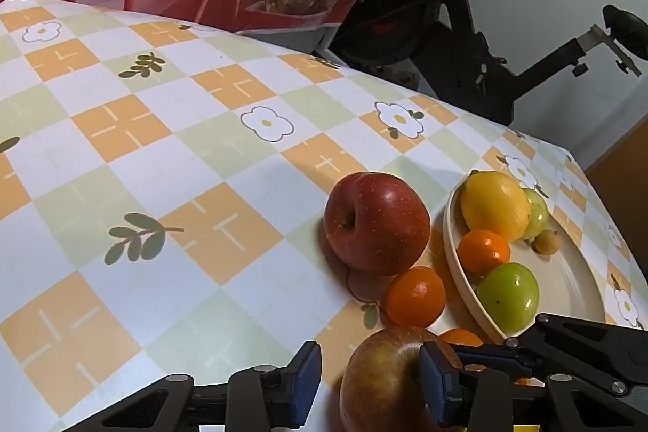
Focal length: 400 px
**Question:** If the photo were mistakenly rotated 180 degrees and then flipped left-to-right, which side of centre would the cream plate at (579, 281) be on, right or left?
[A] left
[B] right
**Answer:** B

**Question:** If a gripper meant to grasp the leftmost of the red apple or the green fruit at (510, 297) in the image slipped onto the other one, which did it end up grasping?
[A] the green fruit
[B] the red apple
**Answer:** A

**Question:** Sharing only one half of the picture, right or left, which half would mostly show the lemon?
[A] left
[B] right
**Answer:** B

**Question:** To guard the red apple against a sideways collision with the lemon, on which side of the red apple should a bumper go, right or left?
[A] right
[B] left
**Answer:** A

